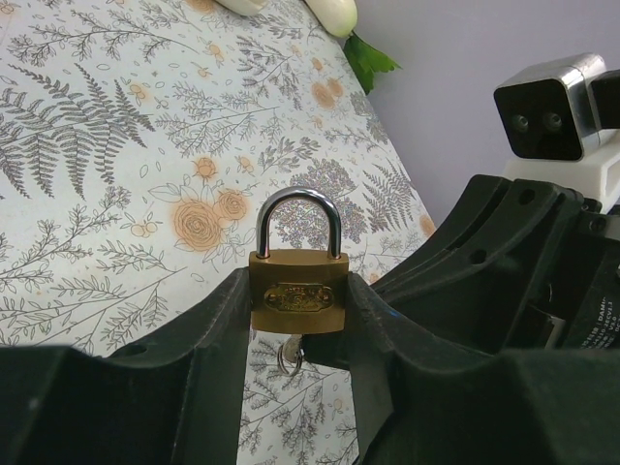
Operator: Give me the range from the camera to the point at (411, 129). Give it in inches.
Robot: 22.8
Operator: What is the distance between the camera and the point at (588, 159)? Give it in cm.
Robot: 16.8
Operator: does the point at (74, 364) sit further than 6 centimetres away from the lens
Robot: No.
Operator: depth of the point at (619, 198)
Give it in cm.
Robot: 16.2
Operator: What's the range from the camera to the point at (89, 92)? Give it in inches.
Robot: 11.1
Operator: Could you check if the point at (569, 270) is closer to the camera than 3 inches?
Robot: No.
